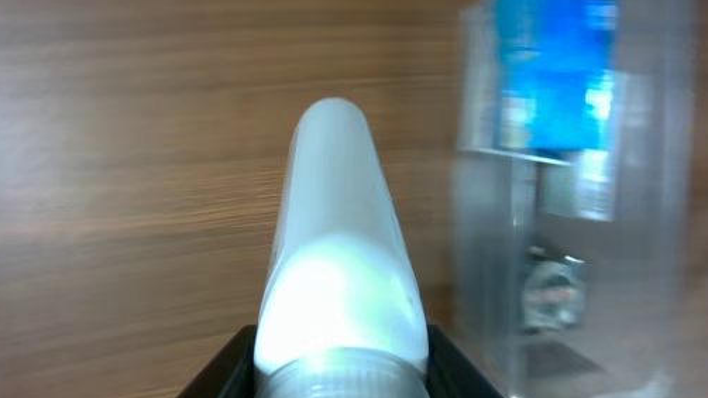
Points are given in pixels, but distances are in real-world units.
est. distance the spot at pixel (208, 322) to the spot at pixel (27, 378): 12.6 cm
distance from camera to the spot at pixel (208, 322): 34.7 cm
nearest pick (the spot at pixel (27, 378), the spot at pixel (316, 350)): the spot at pixel (316, 350)
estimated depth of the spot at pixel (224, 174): 34.1 cm
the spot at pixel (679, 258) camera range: 46.0 cm
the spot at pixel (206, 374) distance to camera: 7.1 cm
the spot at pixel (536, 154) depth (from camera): 34.9 cm
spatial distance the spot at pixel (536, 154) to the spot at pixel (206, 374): 32.8 cm
